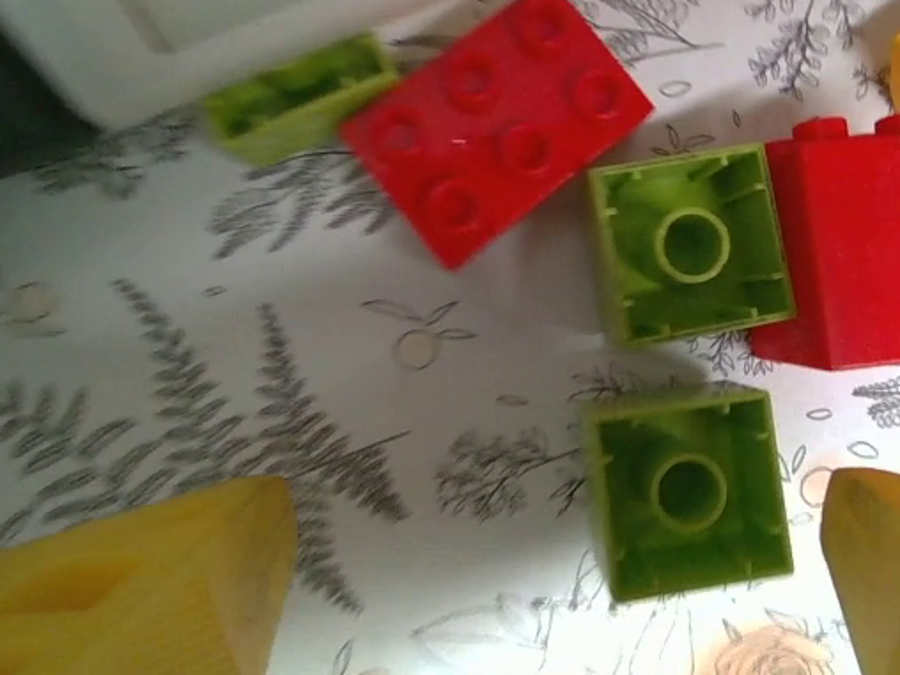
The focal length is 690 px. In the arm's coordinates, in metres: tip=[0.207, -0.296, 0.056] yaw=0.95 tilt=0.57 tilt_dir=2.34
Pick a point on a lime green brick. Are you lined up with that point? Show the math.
Lime green brick: pixel (690, 514)
Where the gripper would land: (531, 448)
Error right in the image ≈ 0.026 m
Error up in the image ≈ -0.009 m
Image right, in the arm's axes = (cos(yaw), sin(yaw)) = (cos(0.95), sin(0.95)) = (0.582, 0.813)
Image up, in the arm's axes = (-sin(yaw), cos(yaw)) = (-0.813, 0.582)
Move = error right * image right + error up * image up = 0.026 * (0.582, 0.813) + (-0.009) * (-0.813, 0.582) = (0.022, 0.016) m
New position = tip + move = (0.207, -0.296) + (0.022, 0.016) = (0.229, -0.280) m
Length of the move = sqrt(0.022^2 + 0.016^2) = 0.027 m
Lined up (within 0.02 m)? 0.027 >= 0.02, so no
